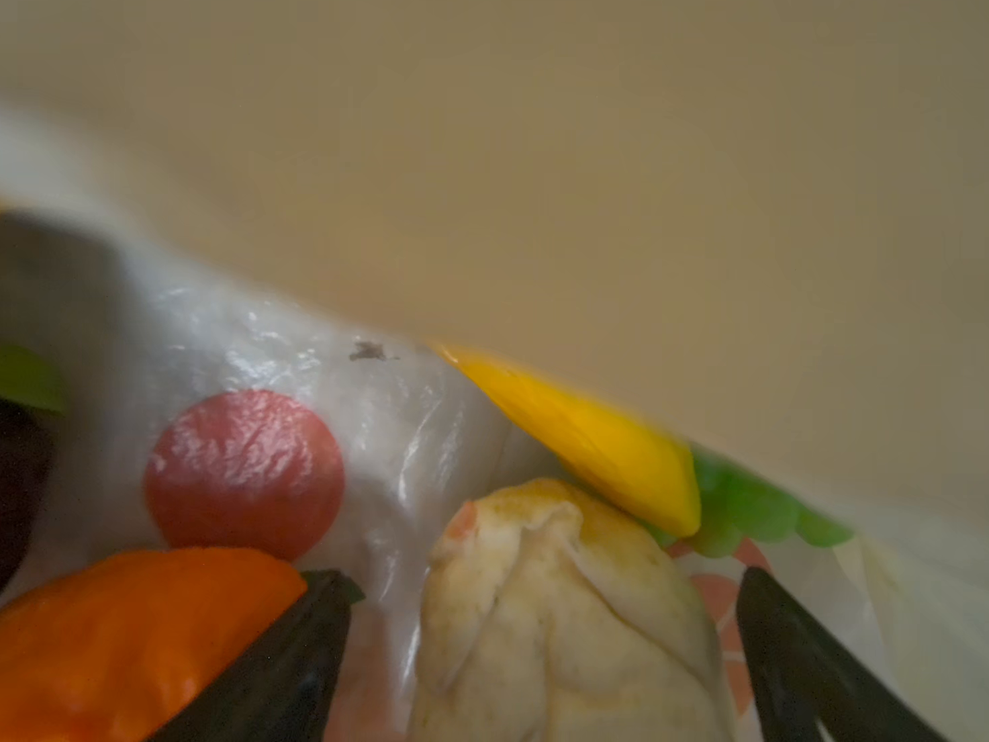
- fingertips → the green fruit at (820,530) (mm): 79
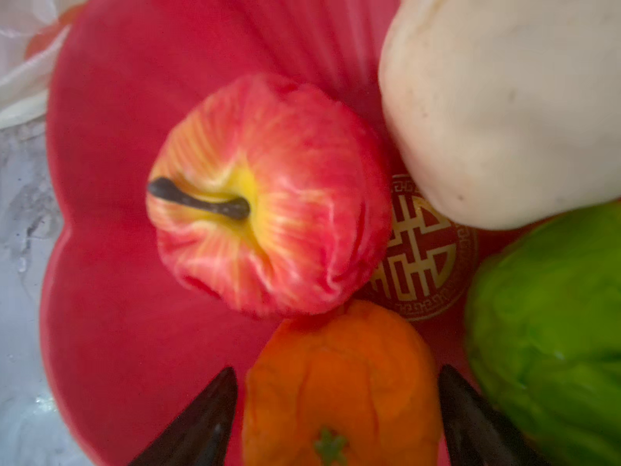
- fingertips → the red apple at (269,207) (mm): 70
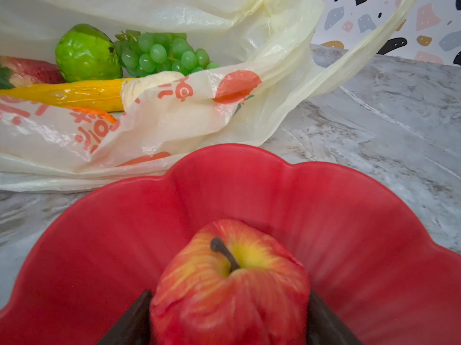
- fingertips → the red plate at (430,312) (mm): 111
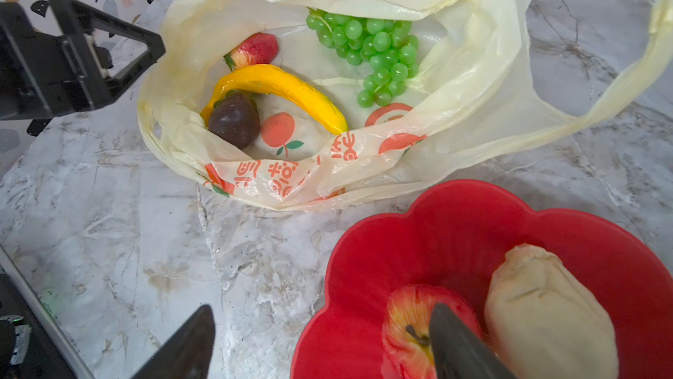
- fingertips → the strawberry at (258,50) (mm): 331
